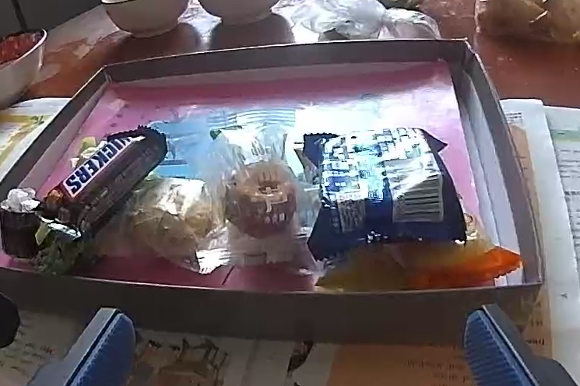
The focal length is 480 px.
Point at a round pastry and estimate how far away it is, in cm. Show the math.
Position in the image: (262, 187)
Endpoints: (260, 162), (260, 237)
Size in the image = 237 − 162 = 75 px
True size ≈ 3.1 cm
Depth = focal length × true size ÷ size in the image = 480 × 3.1 ÷ 75 = 19.8 cm
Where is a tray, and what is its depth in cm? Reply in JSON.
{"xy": [367, 317], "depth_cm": 18.5}
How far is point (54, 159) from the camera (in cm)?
32.1
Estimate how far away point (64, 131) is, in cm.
33.2
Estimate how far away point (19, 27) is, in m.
0.873
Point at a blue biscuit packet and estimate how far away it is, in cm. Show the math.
Position in the image: (388, 187)
Endpoints: (320, 196), (455, 188)
Size in the image = √((455 − 320)² + (196 − 188)²) = 135 px
True size ≈ 5.4 cm
Depth = focal length × true size ÷ size in the image = 480 × 5.4 ÷ 135 = 19.2 cm
